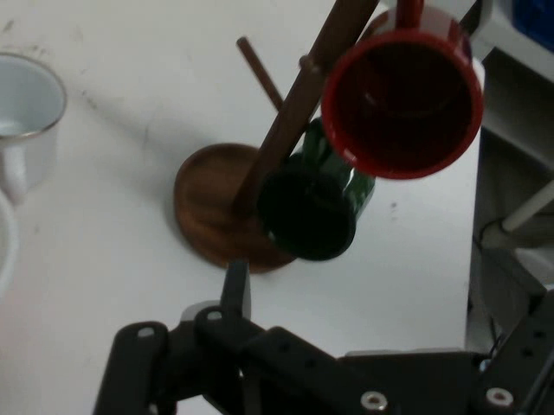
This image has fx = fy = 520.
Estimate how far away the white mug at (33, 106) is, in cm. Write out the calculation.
Actual size ≈ 9.5 cm
Edges: (33, 60), (33, 185)
Apparent size = 185 - 60 = 125 px
Distance from the camera = focal length * actual size / apparent size = 520 * 9.5 / 125 = 39.5 cm
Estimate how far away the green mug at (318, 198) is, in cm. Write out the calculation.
Actual size ≈ 7.2 cm
Edges: (280, 168), (355, 227)
Apparent size = sqrt((355 - 280)^2 + (227 - 168)^2) = 95 px
Distance from the camera = focal length * actual size / apparent size = 520 * 7.2 / 95 = 39.4 cm
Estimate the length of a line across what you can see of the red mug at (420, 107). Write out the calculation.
Actual size ≈ 9.6 cm
Edges: (351, 48), (467, 147)
Apparent size = sqrt((467 - 351)^2 + (147 - 48)^2) = 153 px
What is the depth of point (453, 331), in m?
0.511
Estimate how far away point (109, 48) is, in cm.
54.1
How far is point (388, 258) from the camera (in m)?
0.531
